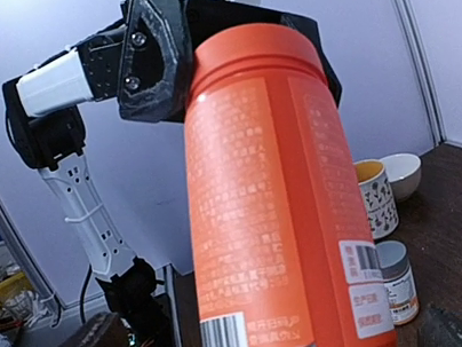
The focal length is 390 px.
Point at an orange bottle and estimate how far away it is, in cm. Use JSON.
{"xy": [295, 314], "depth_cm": 8.0}
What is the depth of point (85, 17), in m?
0.68
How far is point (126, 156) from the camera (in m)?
0.76
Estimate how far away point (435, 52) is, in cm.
84.0
